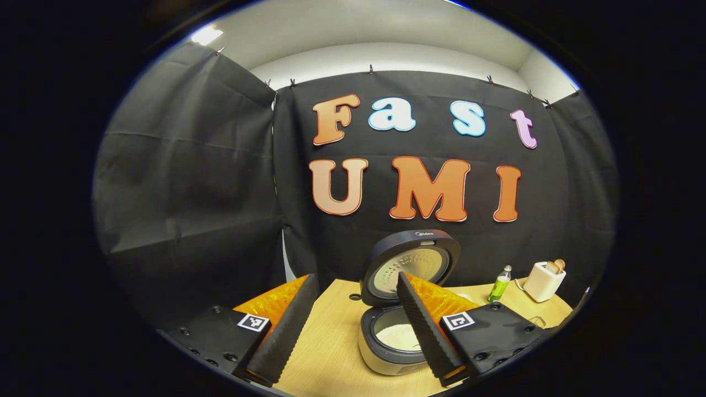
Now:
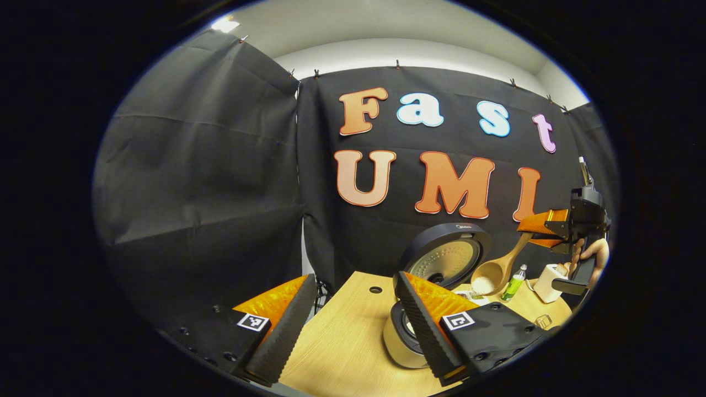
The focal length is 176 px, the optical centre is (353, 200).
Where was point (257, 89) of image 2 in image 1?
[232, 103]
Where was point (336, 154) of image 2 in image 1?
[311, 164]
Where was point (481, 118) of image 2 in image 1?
[455, 118]
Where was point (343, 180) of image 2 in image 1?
[318, 190]
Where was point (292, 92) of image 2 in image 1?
[268, 103]
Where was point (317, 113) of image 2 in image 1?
[293, 123]
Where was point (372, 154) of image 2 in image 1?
[344, 163]
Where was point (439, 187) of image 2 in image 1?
[413, 192]
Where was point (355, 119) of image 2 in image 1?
[328, 128]
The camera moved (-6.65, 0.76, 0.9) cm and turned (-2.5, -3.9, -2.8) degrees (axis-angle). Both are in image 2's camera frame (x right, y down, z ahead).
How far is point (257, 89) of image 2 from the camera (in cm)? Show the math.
Match in image 1: (232, 103)
Lens distortion: too large to triangulate
Depth ≈ 60.9 cm
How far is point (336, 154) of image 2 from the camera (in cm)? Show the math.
Match in image 1: (311, 164)
Lens distortion: too large to triangulate
Depth ≈ 92.2 cm
